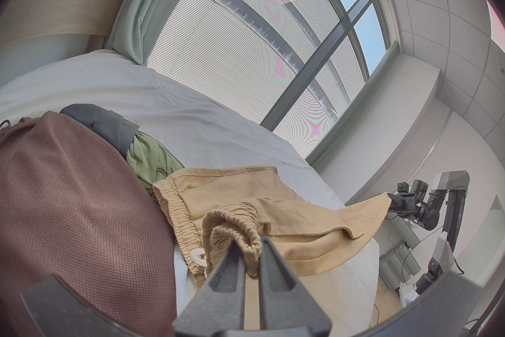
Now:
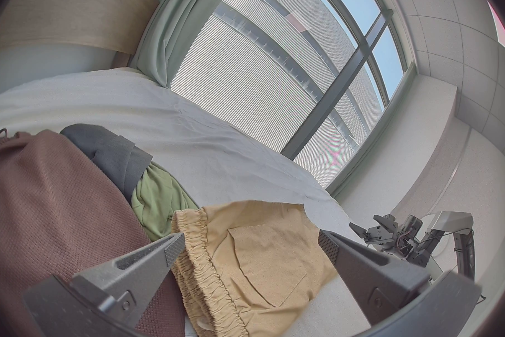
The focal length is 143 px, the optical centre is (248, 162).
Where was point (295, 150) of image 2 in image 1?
[275, 121]
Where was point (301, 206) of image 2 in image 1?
[275, 169]
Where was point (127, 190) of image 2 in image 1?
[122, 150]
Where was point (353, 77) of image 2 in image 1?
[333, 50]
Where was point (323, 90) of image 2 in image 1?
[304, 62]
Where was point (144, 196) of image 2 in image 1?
[136, 154]
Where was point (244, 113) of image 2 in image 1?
[222, 86]
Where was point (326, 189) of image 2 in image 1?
[306, 158]
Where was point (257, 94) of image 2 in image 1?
[235, 66]
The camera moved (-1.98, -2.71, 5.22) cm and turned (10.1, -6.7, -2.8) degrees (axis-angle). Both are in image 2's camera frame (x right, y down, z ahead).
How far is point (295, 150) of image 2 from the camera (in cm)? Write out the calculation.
In image 1: (275, 121)
Lens distortion: small
Without the rotation = (275, 121) rotated by (-10.1, 6.7, 2.8) degrees = (293, 148)
Disparity in x = 293 − 295 = -2 px, too small to triangulate
Depth ≈ 145.9 cm
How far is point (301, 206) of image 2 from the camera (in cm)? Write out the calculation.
In image 1: (275, 169)
Lens distortion: small
Without the rotation = (275, 169) rotated by (-10.1, 6.7, 2.8) degrees = (293, 197)
Disparity in y = 197 − 206 = -9 px, too small to triangulate
Depth ≈ 48.5 cm
